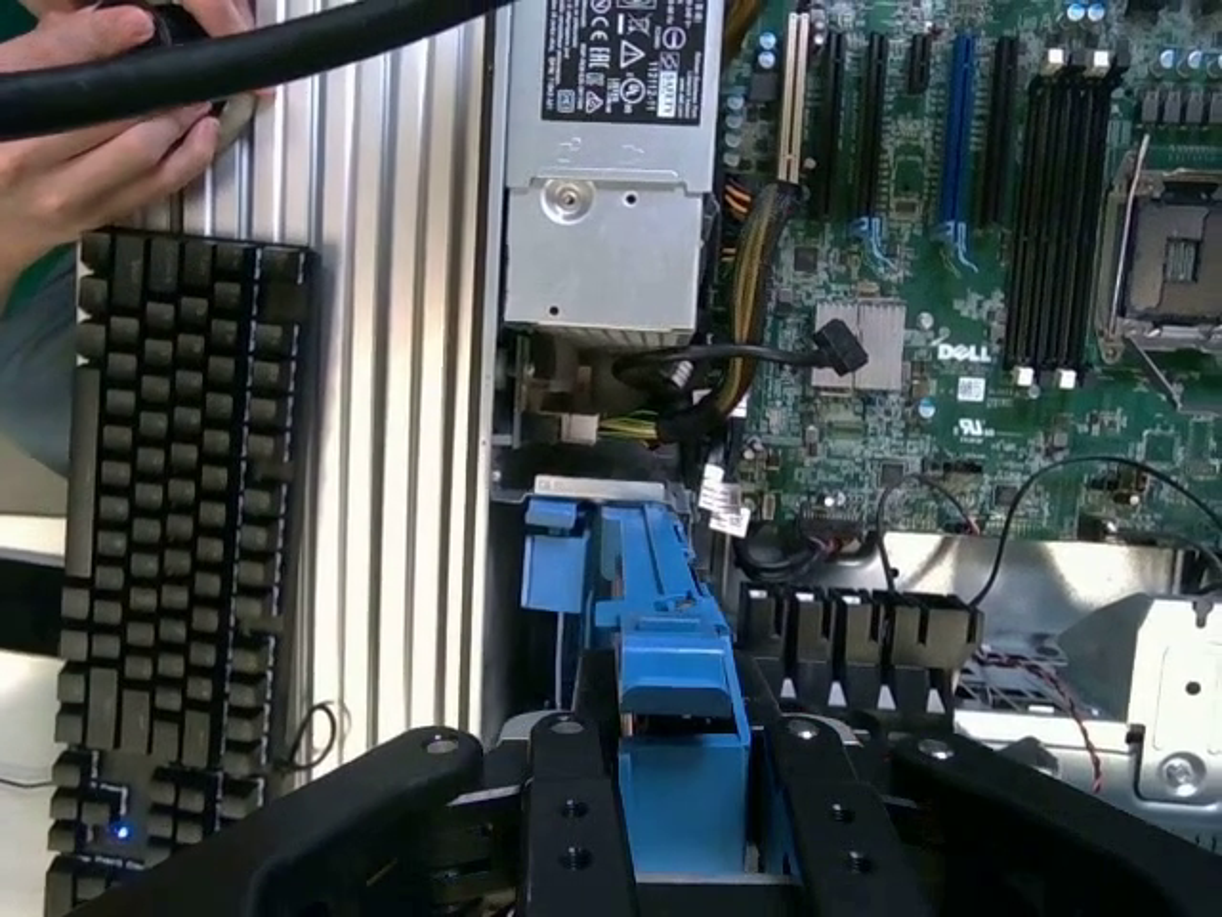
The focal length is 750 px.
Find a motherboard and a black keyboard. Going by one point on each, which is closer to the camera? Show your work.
Motherboard: pixel (1028, 291), depth ≈ 37.5 cm
Black keyboard: pixel (172, 721), depth ≈ 41.3 cm
Compare the depths: 37.5 < 41.3
Closer to the camera: motherboard
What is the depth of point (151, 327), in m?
0.397
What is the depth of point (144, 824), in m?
0.429
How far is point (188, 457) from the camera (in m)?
0.399
